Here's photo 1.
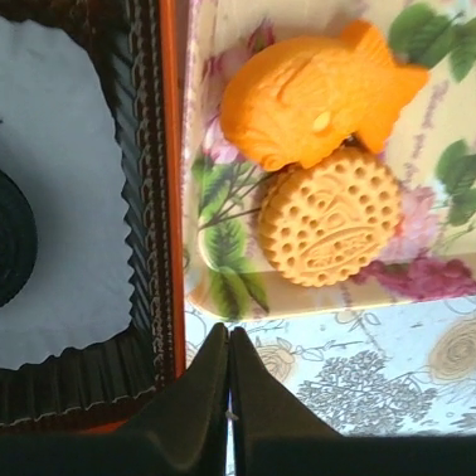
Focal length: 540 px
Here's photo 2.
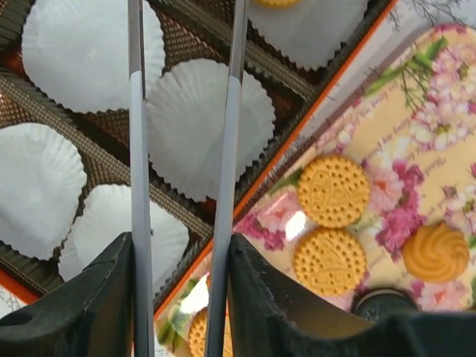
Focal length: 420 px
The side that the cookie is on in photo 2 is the right.
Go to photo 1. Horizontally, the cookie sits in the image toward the right.
